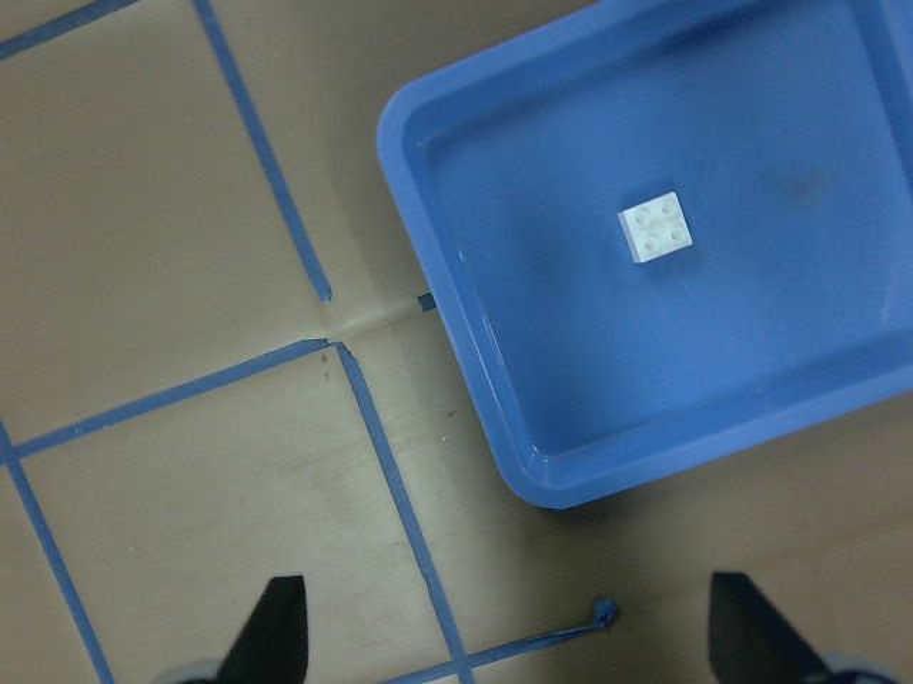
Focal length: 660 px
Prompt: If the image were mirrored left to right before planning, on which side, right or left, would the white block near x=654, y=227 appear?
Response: left

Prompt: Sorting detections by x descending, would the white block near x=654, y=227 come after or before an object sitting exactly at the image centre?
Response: before

